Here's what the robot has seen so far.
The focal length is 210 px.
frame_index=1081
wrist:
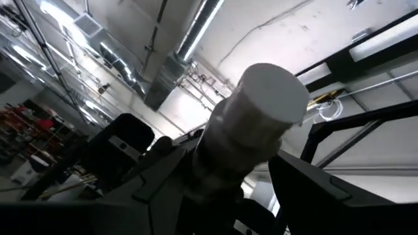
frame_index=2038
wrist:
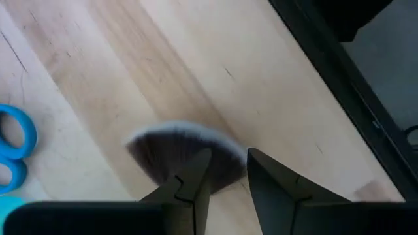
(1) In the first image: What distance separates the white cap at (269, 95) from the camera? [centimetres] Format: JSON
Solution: {"value_cm": 7}
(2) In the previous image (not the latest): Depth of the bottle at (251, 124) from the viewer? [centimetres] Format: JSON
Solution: {"value_cm": 7}
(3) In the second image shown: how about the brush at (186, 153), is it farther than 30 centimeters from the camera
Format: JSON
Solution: {"value": false}
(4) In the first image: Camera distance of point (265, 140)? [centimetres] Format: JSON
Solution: {"value_cm": 7}
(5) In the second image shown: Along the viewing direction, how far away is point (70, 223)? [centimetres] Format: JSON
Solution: {"value_cm": 4}
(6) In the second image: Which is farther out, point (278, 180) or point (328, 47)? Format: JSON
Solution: {"value": "point (328, 47)"}
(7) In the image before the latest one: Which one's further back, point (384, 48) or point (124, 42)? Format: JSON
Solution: {"value": "point (124, 42)"}
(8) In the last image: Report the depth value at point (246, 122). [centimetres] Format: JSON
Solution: {"value_cm": 13}
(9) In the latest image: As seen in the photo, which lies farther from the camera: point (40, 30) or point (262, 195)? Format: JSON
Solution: {"value": "point (40, 30)"}
